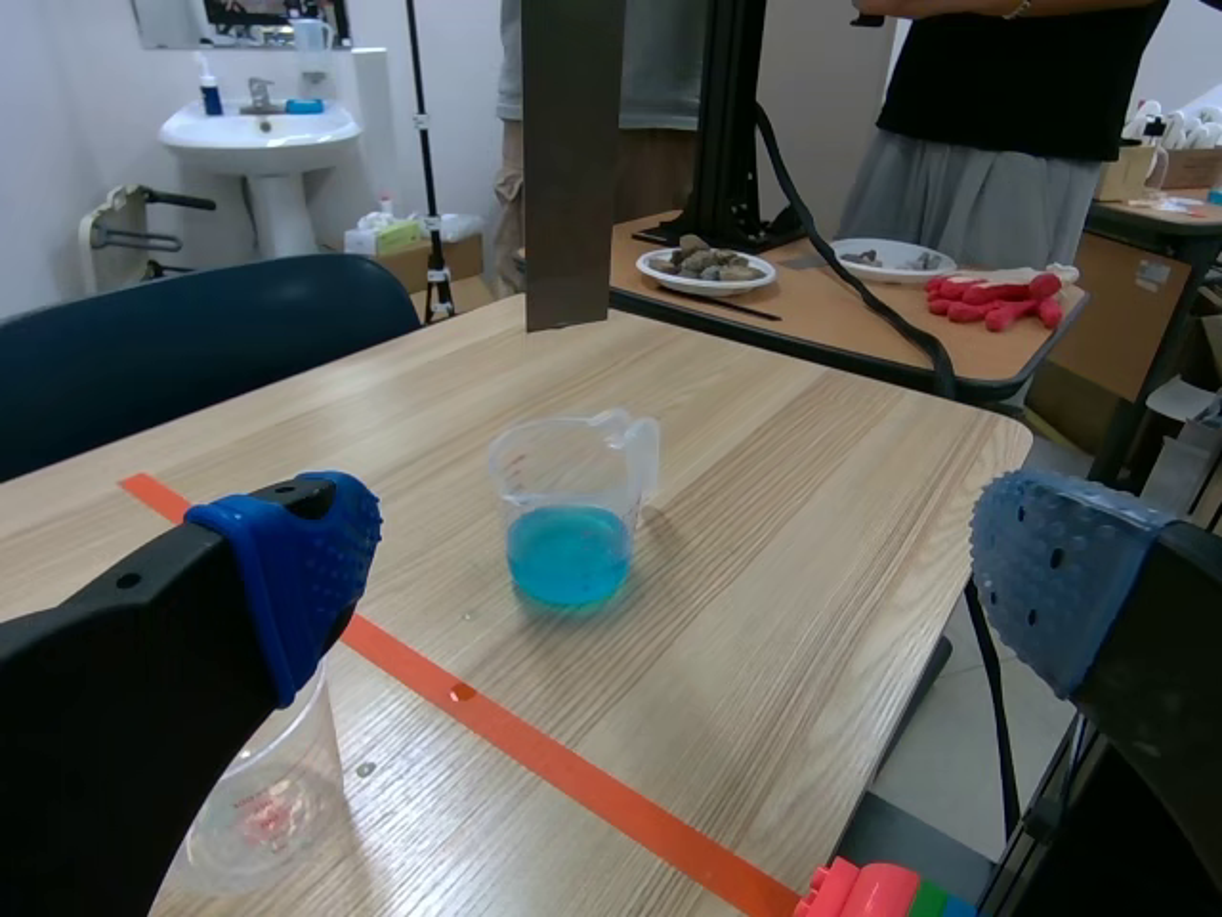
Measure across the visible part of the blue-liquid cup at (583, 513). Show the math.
Actual size ≈ 11.3 cm
Opposite edges: (570, 418), (596, 601)
Size in the image = sqrt((596 - 570)^2 + (601 - 418)^2) = 185 px
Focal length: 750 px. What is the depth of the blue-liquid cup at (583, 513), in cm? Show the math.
Depth = focal length * actual size / size in the image = 750 * 11.3 / 185 = 45.8 cm
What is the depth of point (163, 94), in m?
2.231
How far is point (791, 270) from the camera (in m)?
1.026
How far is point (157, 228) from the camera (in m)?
2.252
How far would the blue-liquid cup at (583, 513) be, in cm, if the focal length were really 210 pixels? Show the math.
Depth = focal length * actual size / size in the image = 210 * 11.3 / 185 = 12.8 cm
